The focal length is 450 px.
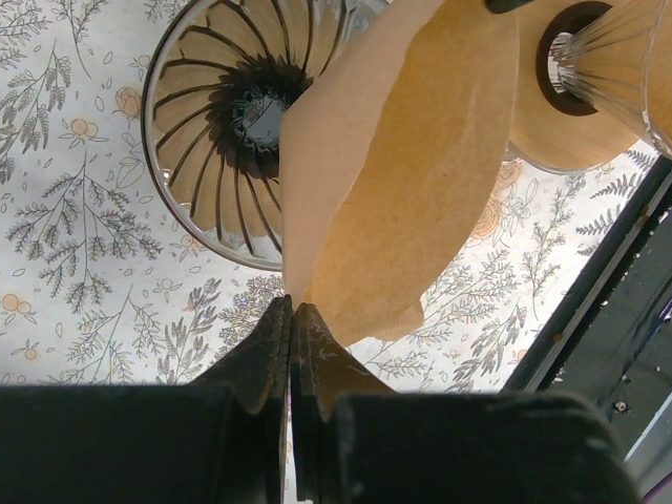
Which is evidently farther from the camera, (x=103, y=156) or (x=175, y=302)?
(x=175, y=302)

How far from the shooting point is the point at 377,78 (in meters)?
0.123

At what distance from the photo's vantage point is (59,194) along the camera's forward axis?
1.000ft

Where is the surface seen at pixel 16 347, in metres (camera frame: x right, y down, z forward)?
(-0.241, 0.072, 0.320)

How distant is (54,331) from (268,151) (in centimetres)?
22.8

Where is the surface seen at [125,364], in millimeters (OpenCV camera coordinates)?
(-165, 89, 341)

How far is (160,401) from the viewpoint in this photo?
32 millimetres

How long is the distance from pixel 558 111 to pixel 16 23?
0.342 meters

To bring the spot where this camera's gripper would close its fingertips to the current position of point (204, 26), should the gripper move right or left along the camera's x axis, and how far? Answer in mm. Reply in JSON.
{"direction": "left", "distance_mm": 32}

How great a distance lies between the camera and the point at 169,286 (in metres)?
0.335

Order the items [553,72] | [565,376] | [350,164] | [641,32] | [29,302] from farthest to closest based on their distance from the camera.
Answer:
[565,376] → [29,302] → [553,72] → [641,32] → [350,164]

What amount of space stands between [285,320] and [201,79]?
111mm

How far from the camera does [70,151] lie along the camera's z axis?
301 mm

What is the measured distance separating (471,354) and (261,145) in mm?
273

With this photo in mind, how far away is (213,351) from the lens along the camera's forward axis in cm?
35.3

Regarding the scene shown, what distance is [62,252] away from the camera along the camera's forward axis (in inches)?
12.33

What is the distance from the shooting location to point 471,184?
0.141 metres

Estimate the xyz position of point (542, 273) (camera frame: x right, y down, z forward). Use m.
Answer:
(0.176, 0.019, 0.400)

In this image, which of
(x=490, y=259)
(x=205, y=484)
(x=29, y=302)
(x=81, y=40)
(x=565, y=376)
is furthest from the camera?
(x=565, y=376)

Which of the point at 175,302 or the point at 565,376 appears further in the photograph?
the point at 565,376

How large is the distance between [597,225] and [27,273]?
45.9cm

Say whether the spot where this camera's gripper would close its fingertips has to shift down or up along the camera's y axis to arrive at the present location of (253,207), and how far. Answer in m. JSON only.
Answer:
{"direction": "up", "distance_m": 0.040}

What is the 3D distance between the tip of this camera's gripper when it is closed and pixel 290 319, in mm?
27

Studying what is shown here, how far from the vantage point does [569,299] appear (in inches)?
16.24

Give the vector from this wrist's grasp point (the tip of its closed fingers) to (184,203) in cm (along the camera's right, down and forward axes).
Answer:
(-4.4, -3.9, 1.8)

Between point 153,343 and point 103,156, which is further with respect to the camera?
point 153,343

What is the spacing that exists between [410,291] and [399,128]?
0.166 feet
